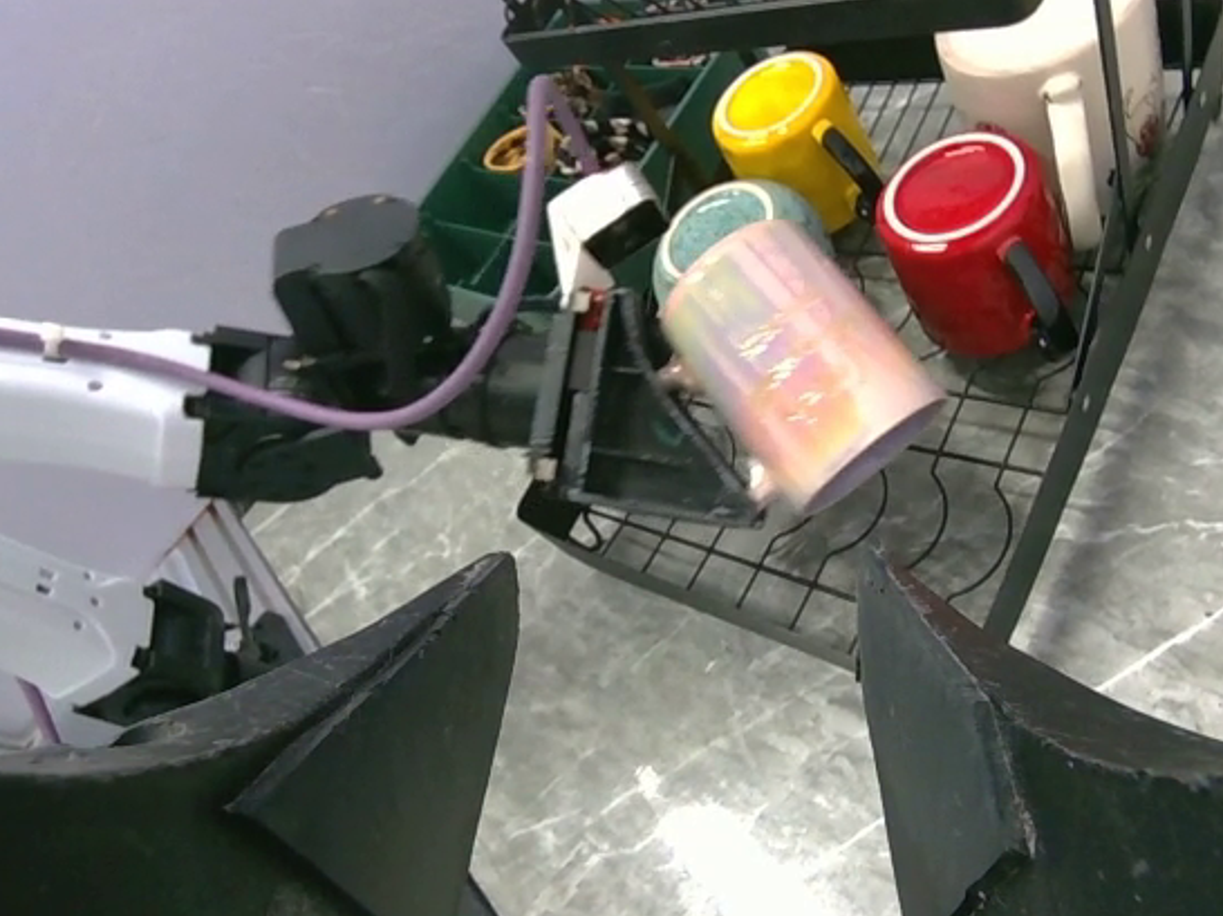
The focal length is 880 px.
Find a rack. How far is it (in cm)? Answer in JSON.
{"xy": [968, 505], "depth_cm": 46.4}
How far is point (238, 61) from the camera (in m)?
0.706
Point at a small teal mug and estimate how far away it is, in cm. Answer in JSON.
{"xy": [738, 202], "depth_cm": 50.3}
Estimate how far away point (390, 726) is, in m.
0.090
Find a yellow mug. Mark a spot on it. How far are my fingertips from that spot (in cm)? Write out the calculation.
Where the fingertips would meet: at (681, 576), depth ≈ 14.9 cm
Yellow mug: at (782, 122), depth ≈ 51.9 cm
Ahead = object depth − fingertip depth = 51.9 − 14.9 = 37.0 cm
Right of the fingertips ≈ 4.7 cm
Down from the fingertips ≈ -22.2 cm
Total distance = √(ahead² + right² + down²) = √(37.0² + 4.7² + (-22.2)²) = 43.4 cm
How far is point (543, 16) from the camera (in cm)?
43.9
